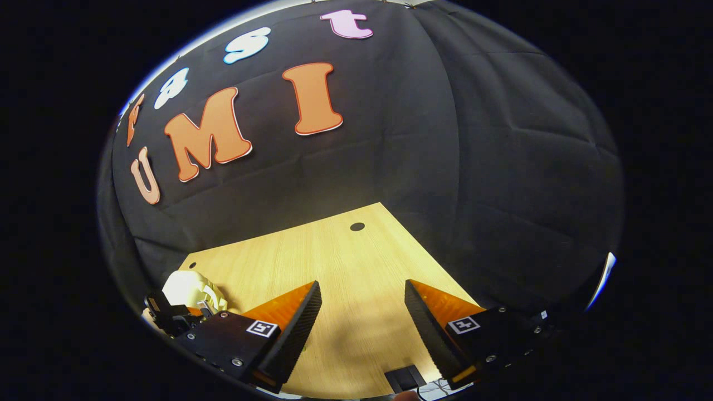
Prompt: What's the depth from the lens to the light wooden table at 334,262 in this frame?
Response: approximately 19.1 in

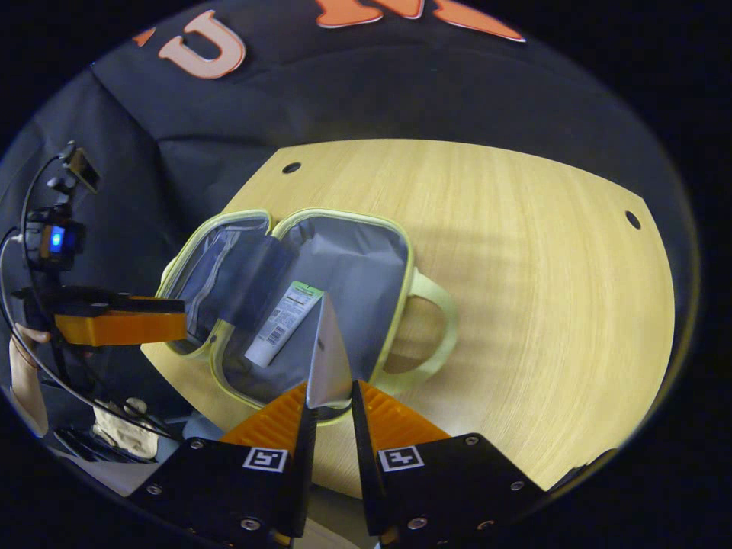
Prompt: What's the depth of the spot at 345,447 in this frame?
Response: approximately 9.4 in

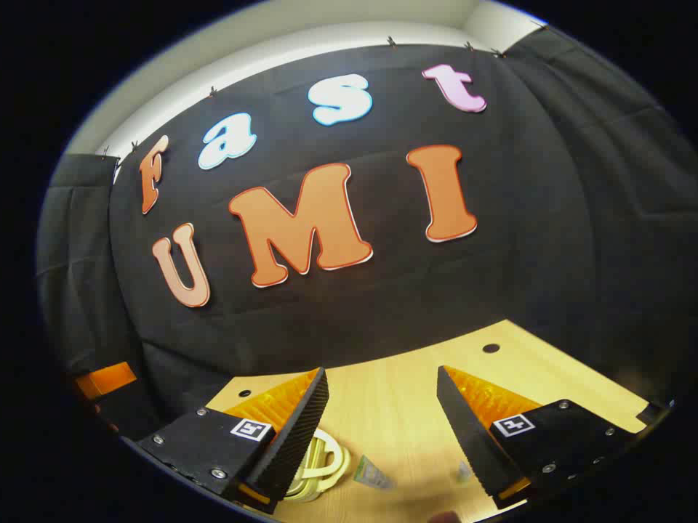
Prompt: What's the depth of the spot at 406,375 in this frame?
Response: approximately 22.1 in

